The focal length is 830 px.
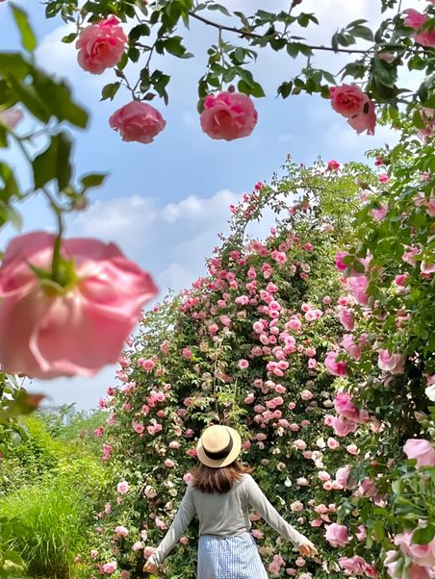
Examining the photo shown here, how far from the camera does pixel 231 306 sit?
6033 millimetres

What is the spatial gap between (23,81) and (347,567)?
235cm

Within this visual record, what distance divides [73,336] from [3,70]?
170 millimetres

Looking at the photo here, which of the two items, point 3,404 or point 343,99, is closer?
point 343,99

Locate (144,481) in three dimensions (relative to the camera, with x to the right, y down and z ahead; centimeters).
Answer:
(-51, 134, 579)

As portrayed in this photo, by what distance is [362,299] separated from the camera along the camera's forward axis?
2.65 metres

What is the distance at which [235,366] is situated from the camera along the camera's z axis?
5.93 metres

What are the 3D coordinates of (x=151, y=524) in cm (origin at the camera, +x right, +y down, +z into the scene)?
(-46, 163, 573)

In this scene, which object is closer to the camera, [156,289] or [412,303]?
[156,289]

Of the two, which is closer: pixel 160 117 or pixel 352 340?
pixel 160 117

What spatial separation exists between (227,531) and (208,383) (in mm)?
1311

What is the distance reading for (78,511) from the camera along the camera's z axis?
7377mm

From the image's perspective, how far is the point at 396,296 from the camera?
8.74 feet

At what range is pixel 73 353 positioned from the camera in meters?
0.39

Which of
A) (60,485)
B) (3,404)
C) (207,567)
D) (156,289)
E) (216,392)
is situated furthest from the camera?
(60,485)

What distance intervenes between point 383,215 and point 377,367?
59 centimetres

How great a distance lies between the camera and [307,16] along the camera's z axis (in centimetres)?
160

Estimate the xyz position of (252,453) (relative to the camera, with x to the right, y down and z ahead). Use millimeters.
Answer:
(242, 1129, 5695)

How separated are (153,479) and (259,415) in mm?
871

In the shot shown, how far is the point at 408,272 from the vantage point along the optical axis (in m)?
2.79

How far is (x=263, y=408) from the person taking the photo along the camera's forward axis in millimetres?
5609

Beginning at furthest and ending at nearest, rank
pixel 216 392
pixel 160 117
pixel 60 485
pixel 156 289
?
pixel 60 485 > pixel 216 392 > pixel 160 117 > pixel 156 289

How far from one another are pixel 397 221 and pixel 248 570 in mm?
3001
